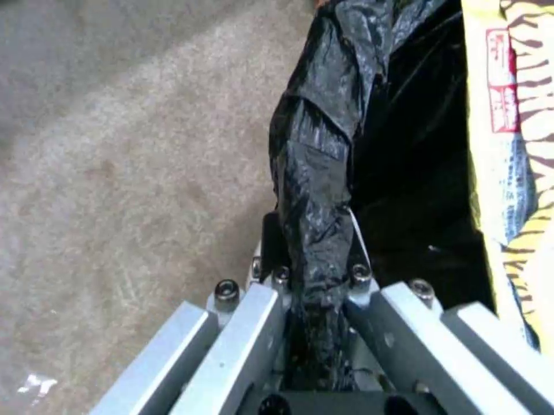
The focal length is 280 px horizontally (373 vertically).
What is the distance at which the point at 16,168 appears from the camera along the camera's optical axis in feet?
1.081

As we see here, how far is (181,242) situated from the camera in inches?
14.41

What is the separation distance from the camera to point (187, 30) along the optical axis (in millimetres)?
465

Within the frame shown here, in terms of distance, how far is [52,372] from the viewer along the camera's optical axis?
0.286 m

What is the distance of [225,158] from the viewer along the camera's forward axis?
42.2 centimetres

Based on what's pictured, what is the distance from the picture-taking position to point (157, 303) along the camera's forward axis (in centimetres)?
33.7

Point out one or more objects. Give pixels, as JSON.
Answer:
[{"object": "black liner", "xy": [315, 190]}, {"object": "wrapper", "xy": [508, 115]}]

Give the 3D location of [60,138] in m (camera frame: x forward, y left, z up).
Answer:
(0.354, 0.273, 0.066)

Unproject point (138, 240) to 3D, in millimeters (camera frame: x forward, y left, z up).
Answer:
(350, 171, -30)

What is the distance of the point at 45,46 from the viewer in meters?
0.379

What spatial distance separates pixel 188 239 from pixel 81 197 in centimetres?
13.4

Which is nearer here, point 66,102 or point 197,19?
point 66,102

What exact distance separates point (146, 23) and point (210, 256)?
11.87 inches

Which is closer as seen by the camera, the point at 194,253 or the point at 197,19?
the point at 194,253

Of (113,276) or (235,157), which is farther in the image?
(235,157)

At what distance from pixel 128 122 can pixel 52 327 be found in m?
0.209

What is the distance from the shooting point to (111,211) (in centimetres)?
35.0

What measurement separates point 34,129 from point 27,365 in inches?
8.24
